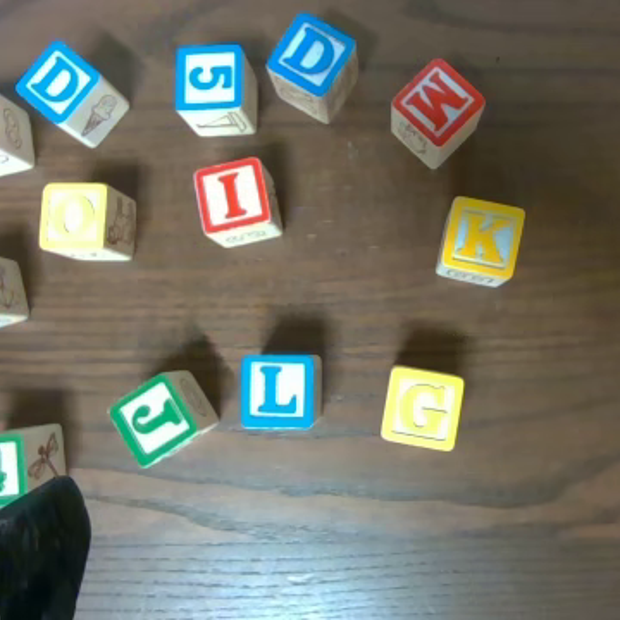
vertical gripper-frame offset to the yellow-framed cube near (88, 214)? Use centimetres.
0.7 centimeters up

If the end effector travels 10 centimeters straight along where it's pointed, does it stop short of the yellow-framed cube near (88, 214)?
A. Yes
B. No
A

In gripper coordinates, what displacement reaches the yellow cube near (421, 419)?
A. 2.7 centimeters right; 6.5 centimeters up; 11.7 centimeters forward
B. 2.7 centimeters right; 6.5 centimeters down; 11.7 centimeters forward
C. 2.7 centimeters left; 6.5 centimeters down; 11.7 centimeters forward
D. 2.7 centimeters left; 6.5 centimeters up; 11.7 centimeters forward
B

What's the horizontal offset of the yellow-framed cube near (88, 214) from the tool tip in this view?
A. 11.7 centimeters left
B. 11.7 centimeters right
A

